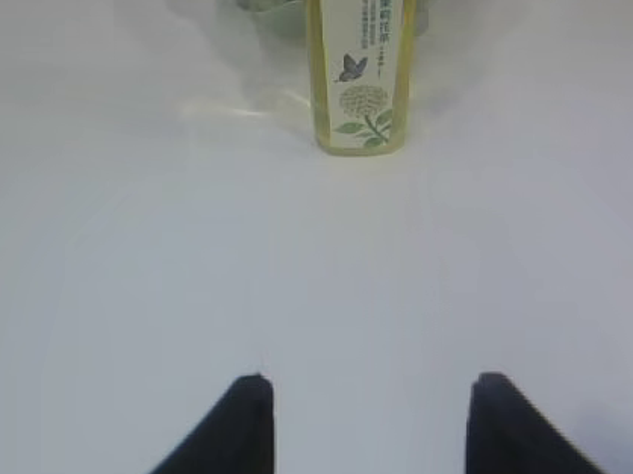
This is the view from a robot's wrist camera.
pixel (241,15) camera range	0.579 m
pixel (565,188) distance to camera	0.461 m
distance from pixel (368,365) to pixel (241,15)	0.315 m
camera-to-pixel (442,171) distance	0.474 m
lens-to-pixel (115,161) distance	0.491 m
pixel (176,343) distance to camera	0.407 m
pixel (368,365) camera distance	0.393 m
